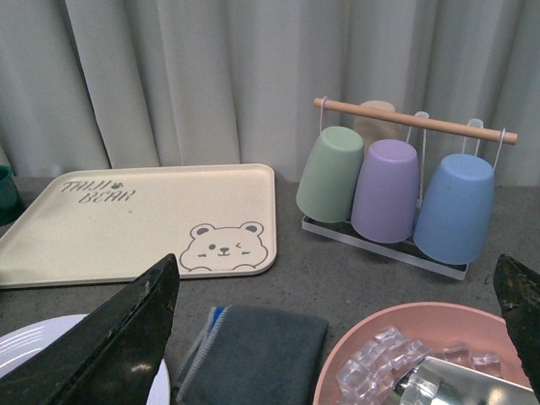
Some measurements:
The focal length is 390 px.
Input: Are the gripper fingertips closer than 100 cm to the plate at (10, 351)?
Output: Yep
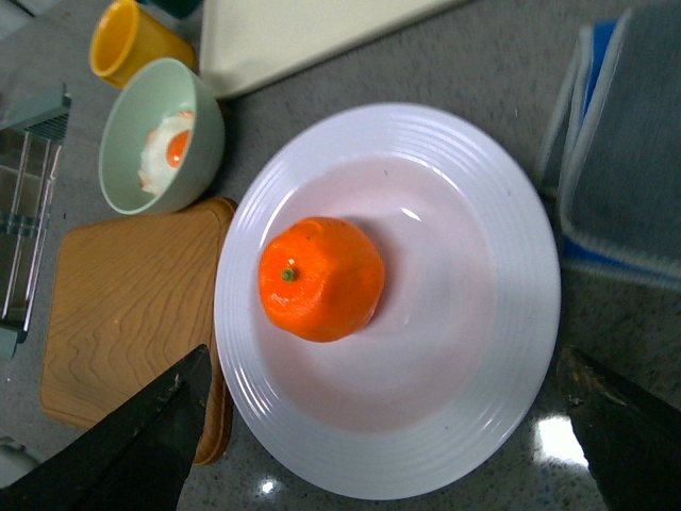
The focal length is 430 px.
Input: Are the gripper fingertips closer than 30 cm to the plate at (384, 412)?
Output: Yep
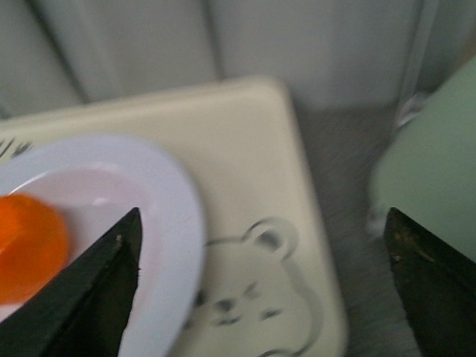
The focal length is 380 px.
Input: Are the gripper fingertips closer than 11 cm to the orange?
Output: Nope
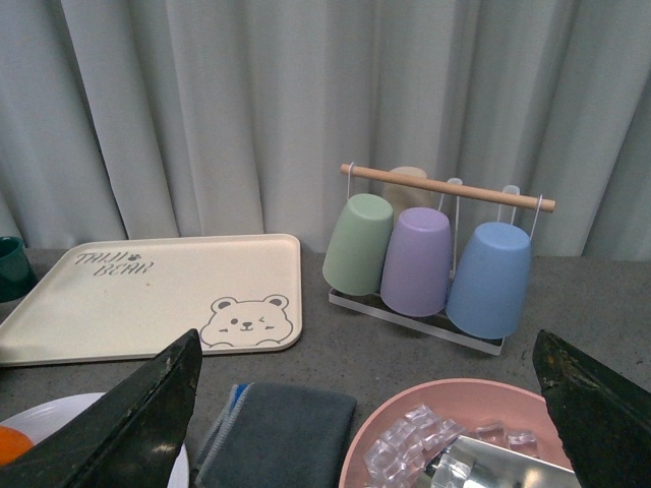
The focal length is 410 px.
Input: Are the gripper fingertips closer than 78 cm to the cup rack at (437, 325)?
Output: Yep
